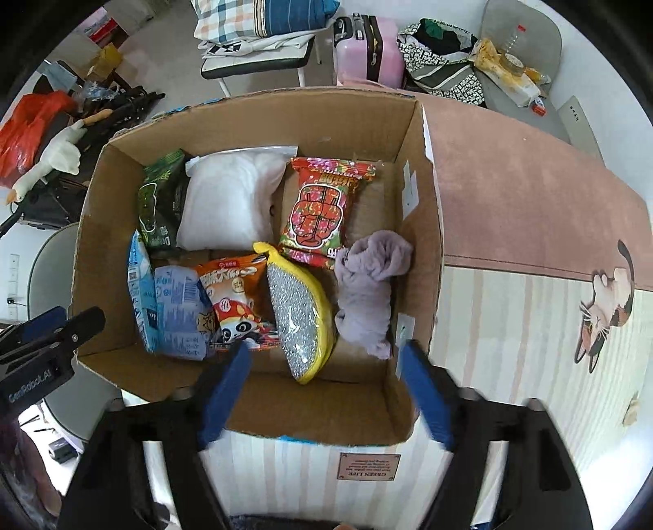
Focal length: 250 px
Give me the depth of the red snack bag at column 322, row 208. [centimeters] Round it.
Approx. 21 centimeters

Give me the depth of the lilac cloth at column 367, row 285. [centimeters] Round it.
Approx. 19 centimeters

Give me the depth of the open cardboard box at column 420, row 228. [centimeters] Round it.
Approx. 17 centimeters

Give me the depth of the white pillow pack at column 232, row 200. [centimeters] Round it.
Approx. 21 centimeters

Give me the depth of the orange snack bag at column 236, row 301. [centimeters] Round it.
Approx. 21 centimeters

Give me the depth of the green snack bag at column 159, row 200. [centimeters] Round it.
Approx. 23 centimeters

